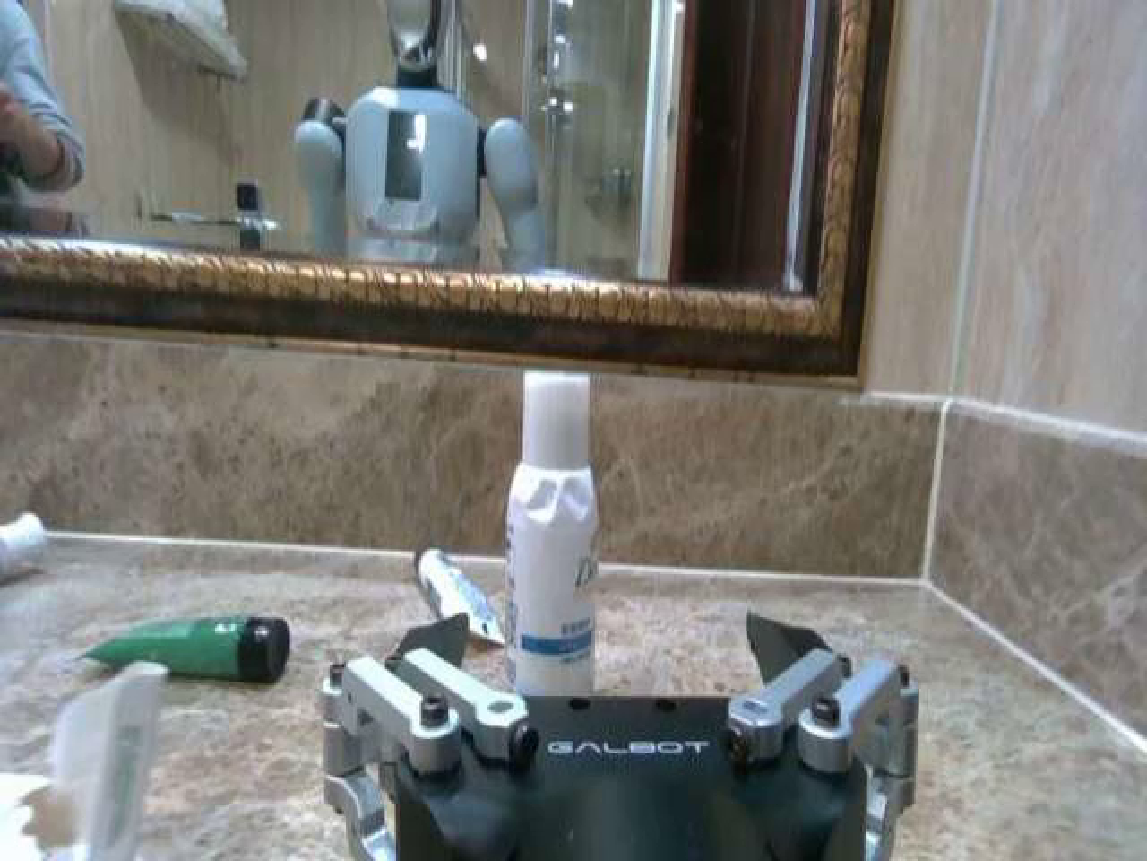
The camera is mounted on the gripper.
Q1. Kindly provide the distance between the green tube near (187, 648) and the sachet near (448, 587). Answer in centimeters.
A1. Roughly 14.8 centimeters in a straight line.

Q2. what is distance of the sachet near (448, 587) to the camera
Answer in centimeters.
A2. I'd say 39.2 centimeters.

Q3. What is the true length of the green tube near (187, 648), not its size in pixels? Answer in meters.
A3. Probably 0.105 meters.

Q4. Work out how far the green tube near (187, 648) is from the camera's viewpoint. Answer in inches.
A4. The camera is 12.2 inches from the green tube near (187, 648).

